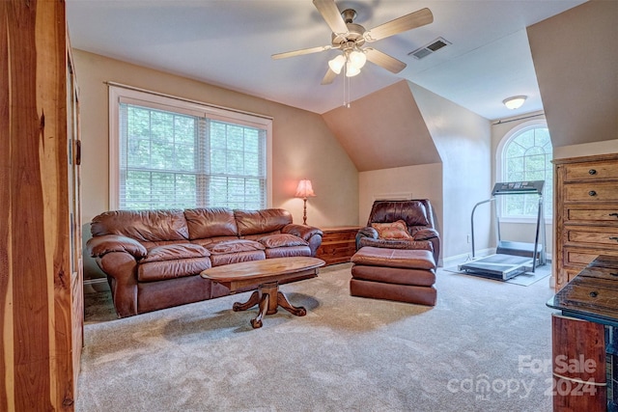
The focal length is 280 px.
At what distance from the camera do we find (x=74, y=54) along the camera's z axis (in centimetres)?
308

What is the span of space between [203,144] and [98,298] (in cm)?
223

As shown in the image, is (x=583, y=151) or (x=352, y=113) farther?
(x=352, y=113)

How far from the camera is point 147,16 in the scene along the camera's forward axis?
2.56 meters

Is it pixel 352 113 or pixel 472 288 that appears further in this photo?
pixel 352 113

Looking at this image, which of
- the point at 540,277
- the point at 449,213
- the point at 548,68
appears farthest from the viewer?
the point at 449,213

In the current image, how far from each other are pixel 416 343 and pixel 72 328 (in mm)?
1994

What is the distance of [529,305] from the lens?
274cm

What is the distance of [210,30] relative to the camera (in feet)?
9.00

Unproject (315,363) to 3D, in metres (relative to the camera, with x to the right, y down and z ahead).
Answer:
(0.04, 0.98, 1.76)

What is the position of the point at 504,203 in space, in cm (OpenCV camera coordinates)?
(381, -6, 549)

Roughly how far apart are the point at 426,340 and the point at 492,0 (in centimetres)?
273

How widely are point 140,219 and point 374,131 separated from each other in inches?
149

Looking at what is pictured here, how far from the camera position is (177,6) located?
94.8 inches

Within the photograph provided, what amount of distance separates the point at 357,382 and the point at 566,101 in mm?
3656

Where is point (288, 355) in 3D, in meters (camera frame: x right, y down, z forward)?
(-0.14, 0.99, 1.86)

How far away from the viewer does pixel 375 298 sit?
2.96 meters

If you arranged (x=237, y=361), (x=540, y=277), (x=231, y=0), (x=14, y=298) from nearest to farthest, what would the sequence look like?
(x=14, y=298), (x=237, y=361), (x=231, y=0), (x=540, y=277)

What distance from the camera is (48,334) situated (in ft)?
3.45

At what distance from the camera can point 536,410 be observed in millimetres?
1346

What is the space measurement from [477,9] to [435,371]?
2843 millimetres

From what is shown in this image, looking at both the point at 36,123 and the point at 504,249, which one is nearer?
the point at 36,123

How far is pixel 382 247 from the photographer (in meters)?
3.45
